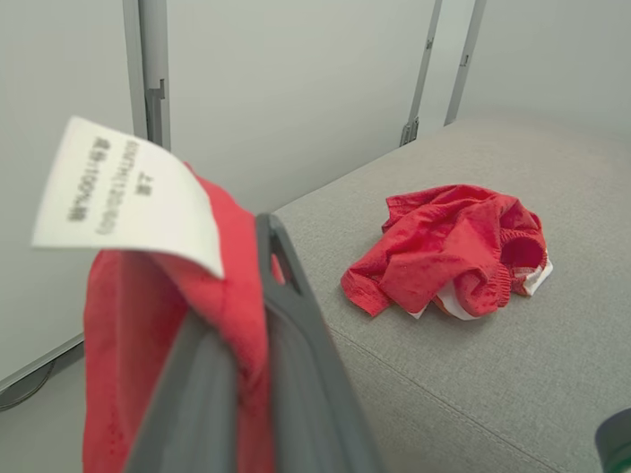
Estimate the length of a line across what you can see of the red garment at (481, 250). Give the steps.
True span ≈ 19.2 cm
Edges: (370, 249), (545, 251)
Apparent span = √((545 − 370)² + (251 − 249)²) = 175 px
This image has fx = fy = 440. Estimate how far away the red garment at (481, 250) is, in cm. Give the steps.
Depth = focal length × true span ÷ apparent span = 440 × 19.2 ÷ 175 = 48.3 cm
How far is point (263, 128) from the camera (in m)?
0.96
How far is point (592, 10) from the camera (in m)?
1.11
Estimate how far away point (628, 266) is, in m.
0.54
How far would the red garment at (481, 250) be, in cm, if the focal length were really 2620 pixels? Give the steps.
Depth = focal length × true span ÷ apparent span = 2620 × 19.2 ÷ 175 = 287.5 cm
